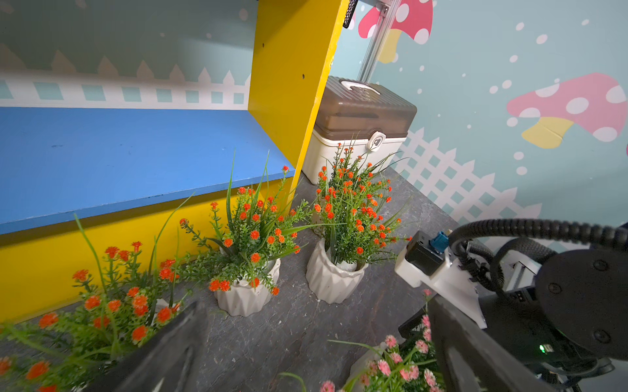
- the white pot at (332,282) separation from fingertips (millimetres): 253
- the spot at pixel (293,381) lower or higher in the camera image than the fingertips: lower
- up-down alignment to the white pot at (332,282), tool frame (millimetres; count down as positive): 180
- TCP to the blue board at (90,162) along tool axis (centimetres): 17
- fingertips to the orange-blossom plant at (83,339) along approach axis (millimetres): 22
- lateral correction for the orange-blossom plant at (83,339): left
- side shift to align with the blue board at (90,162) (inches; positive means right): -10
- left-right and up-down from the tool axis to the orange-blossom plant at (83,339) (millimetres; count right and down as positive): (-149, 55)
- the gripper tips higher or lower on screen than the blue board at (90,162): lower
